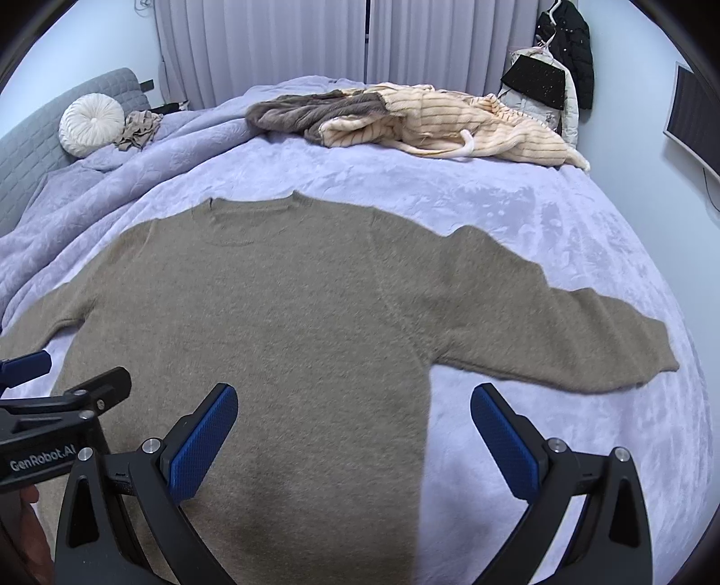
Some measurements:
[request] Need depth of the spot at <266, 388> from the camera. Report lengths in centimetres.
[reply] Estimated at 19.6 cm.
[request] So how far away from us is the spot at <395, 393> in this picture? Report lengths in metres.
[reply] About 0.185 m.
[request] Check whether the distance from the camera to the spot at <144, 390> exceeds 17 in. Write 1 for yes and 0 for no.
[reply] 0
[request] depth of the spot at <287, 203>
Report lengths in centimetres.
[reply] 33.9 cm from the camera.
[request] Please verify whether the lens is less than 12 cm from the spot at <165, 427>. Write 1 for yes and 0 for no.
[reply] 0
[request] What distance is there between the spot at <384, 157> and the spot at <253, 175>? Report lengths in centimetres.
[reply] Somewhere around 21.9 cm.
